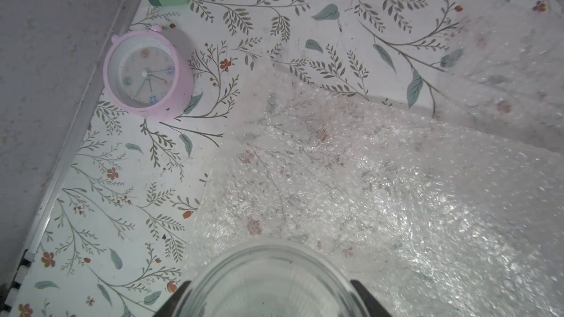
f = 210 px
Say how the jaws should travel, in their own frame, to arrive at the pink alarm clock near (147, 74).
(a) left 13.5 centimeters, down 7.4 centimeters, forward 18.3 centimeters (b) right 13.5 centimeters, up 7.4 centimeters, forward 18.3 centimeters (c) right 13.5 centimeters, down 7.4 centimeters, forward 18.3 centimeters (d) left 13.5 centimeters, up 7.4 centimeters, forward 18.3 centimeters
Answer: d
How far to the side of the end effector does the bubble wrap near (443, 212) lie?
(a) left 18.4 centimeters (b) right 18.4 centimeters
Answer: b
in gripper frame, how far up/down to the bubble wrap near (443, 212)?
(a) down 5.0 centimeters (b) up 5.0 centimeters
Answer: a
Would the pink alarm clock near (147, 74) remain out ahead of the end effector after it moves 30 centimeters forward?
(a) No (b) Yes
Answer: a
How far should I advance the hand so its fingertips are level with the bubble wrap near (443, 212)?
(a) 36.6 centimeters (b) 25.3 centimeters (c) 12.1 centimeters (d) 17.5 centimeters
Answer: c
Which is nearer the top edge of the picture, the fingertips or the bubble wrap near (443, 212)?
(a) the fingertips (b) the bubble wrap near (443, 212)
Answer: b
